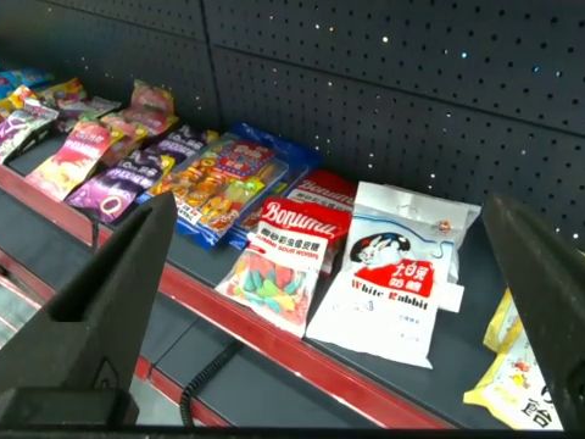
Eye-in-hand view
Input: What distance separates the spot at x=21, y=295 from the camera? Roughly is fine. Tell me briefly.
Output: Looks like 104 centimetres.
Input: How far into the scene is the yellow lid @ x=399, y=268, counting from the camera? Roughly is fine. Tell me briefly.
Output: This photo doesn't show any yellow lid.
